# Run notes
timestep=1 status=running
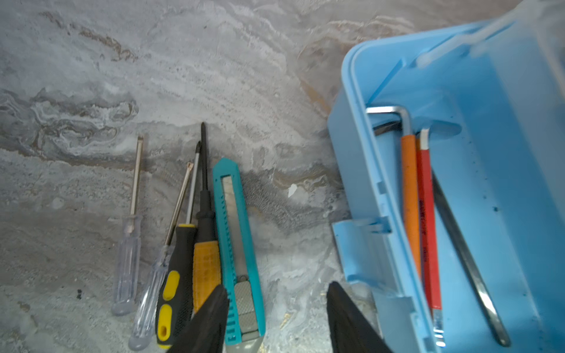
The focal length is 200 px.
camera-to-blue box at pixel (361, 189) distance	14.8 cm
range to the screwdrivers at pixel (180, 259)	16.1 cm
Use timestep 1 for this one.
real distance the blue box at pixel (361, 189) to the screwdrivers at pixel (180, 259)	15.2 cm
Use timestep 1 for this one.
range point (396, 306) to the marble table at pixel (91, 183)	27.1 cm
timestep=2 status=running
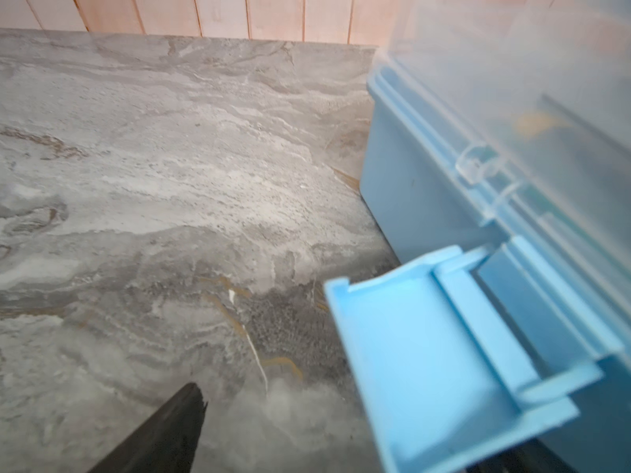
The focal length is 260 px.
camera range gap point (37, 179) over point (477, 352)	10.4 cm
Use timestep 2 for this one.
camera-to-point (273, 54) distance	33.7 cm
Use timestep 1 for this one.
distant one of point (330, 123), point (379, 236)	point (330, 123)
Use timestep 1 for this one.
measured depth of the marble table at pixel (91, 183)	18.6 cm
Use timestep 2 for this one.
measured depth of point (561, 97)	6.9 cm
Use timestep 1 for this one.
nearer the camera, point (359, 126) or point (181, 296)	point (359, 126)
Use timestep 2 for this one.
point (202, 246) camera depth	15.6 cm
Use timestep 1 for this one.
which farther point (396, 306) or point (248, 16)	point (248, 16)
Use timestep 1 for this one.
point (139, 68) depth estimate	20.8 cm
